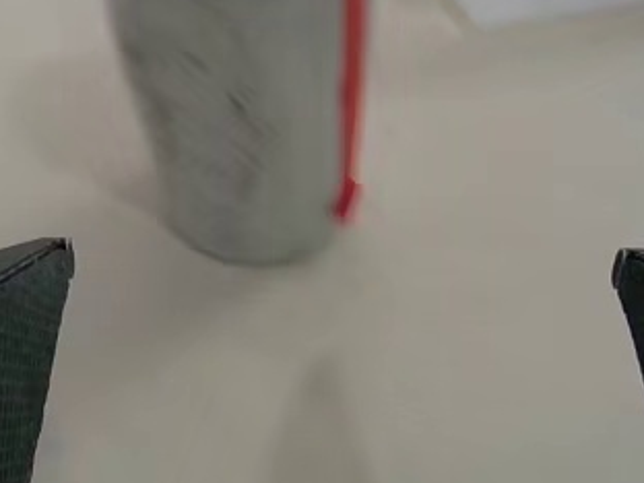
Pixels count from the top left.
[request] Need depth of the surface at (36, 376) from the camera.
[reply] 89 mm.
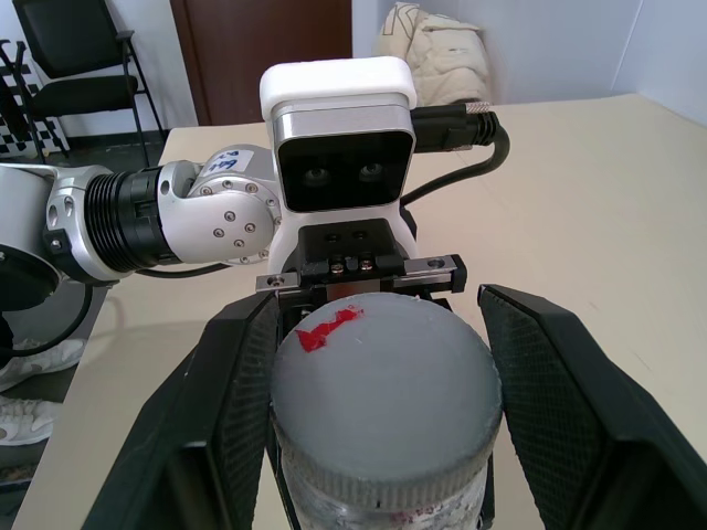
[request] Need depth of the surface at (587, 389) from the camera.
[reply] 63 mm.
